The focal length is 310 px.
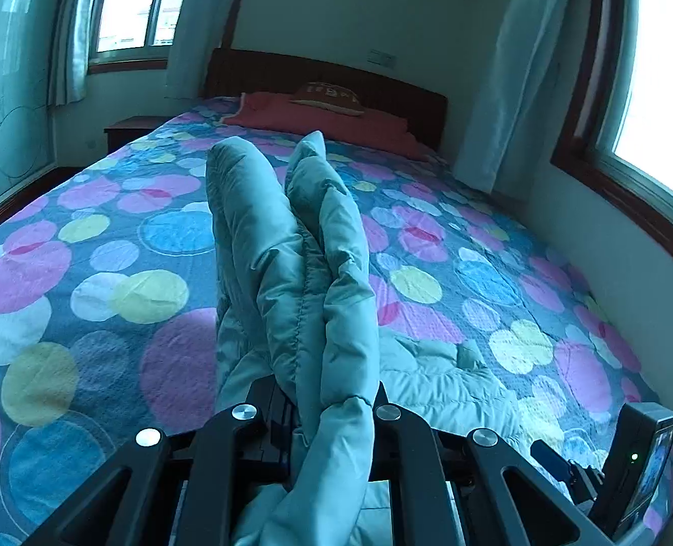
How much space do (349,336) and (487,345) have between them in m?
0.42

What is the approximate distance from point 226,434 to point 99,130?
238.9 centimetres

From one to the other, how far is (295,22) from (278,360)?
6.507 feet

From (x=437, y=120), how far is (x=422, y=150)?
1.388 feet

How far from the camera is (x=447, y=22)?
1402 mm

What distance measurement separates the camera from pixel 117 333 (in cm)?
27.8

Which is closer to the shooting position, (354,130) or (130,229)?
(130,229)

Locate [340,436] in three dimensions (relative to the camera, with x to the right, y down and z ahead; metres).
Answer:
(0.001, 0.040, 0.069)

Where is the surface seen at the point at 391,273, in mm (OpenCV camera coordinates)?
(95, 0, 529)

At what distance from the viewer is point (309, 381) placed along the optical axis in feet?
0.29

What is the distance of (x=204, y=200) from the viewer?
0.58 meters

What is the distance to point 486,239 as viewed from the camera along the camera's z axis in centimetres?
77.5

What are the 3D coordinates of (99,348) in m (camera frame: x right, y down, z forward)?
(-0.250, 0.080, 0.254)

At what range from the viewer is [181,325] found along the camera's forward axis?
0.32 m

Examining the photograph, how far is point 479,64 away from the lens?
1378 mm

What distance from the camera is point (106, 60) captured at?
1320 millimetres

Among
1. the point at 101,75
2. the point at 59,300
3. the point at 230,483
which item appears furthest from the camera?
the point at 101,75

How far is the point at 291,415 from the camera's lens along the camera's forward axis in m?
0.09

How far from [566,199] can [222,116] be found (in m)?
1.47

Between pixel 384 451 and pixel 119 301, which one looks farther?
pixel 119 301

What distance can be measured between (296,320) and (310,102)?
4.782 ft

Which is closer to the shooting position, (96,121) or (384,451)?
(384,451)

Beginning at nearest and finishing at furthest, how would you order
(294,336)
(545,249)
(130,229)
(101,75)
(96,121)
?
(294,336)
(130,229)
(545,249)
(101,75)
(96,121)
